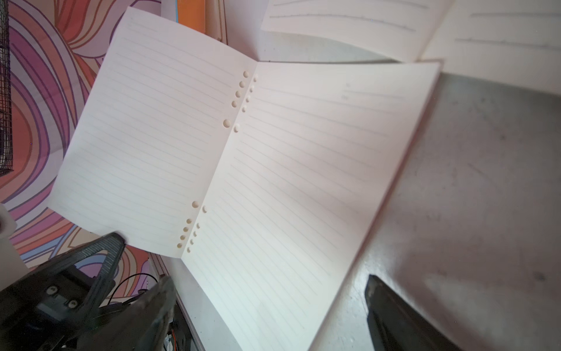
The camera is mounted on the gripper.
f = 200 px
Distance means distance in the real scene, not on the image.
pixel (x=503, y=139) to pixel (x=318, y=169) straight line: 8.6 cm.
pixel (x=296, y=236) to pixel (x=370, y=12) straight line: 13.9 cm.
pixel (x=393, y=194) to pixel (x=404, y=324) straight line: 5.6 cm.
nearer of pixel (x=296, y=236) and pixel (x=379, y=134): Pixel (x=379, y=134).
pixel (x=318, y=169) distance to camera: 13.9 cm.
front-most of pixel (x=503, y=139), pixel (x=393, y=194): Pixel (x=503, y=139).
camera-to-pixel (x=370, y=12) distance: 10.9 cm.
